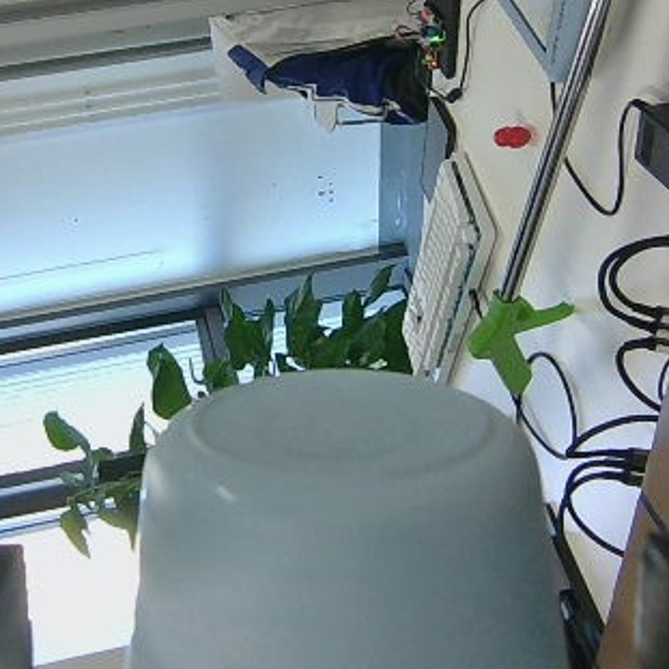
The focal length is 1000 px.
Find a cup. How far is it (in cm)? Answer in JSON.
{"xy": [345, 545], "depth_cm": 11.6}
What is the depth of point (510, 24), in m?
1.017
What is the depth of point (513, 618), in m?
0.123
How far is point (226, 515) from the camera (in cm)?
12.1
